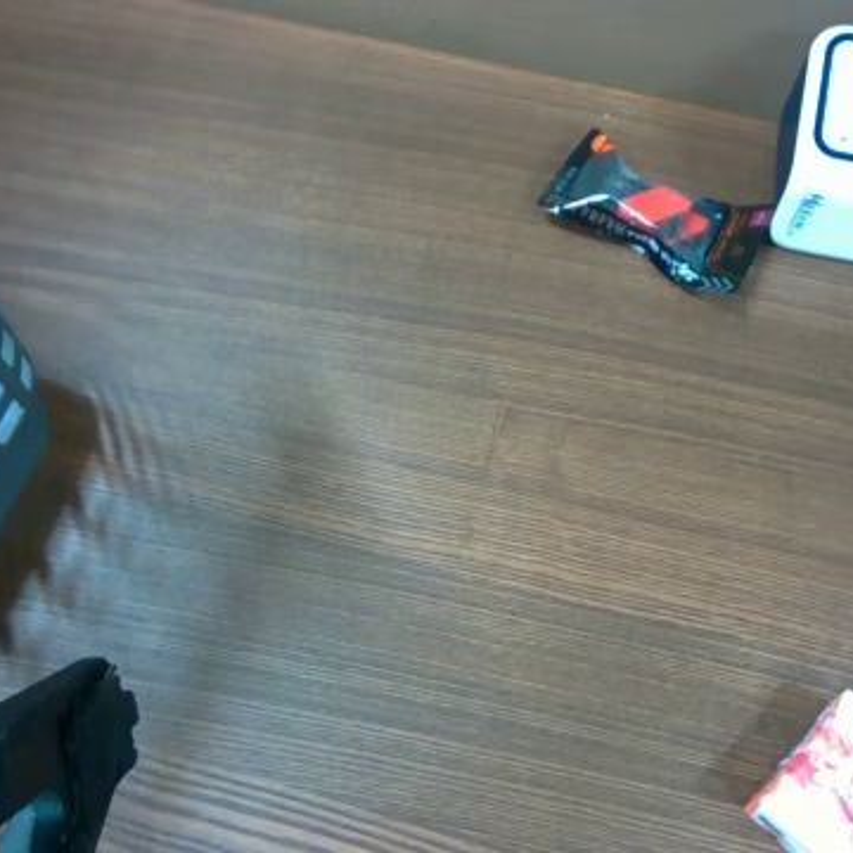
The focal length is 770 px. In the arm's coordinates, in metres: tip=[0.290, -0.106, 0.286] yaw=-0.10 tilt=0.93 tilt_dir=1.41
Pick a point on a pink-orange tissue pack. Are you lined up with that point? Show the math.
Pink-orange tissue pack: at (830, 804)
Going straight down, the gripper lands at: (462, 787)
Gap right in the image ≈ 0.163 m
Gap up in the image ≈ -0.008 m
Image right, in the arm's axes = (cos(yaw), sin(yaw)) = (cos(-0.10), sin(-0.10)) = (0.995, -0.100)
Image up, in the arm's axes = (-sin(yaw), cos(yaw)) = (0.100, 0.995)
Move = gap right × image right + gap up × image up = 0.163 × (0.995, -0.100) + (-0.008) × (0.100, 0.995) = (0.161, -0.024) m
Target = tip + move = (0.290, -0.106) + (0.161, -0.024) = (0.451, -0.130) m
Length of the move = √(0.161² + (-0.024)²) = 0.163 m
Lined up (within 0.02 m)? 0.163 ≥ 0.02, so no
